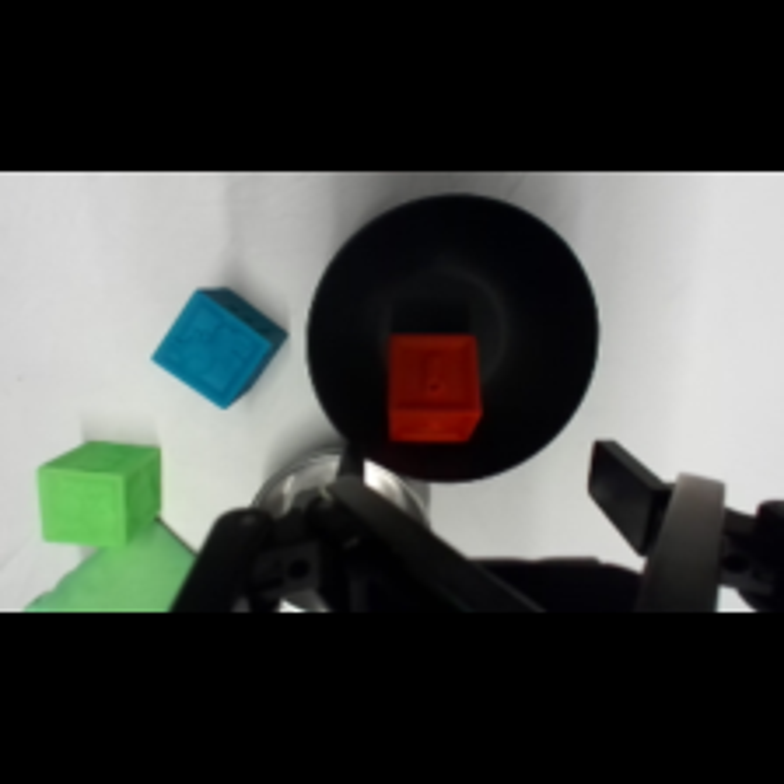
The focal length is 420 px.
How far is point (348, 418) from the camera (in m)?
0.27
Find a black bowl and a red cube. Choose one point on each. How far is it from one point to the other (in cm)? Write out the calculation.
Black bowl: at (526, 281), depth: about 28.2 cm
Red cube: at (432, 390), depth: about 25.8 cm
Difference in the image plane: about 9.8 cm
Depth difference = 28.2 - 25.8 = 2.4 cm
Straight-line distance = sqrt(difference in the image plane^2 + depth difference^2) = sqrt(9.8^2 + 2.4^2) = 10.1 cm
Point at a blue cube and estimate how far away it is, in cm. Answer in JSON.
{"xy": [218, 348], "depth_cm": 26.4}
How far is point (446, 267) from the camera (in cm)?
29.9
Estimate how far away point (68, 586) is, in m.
0.30
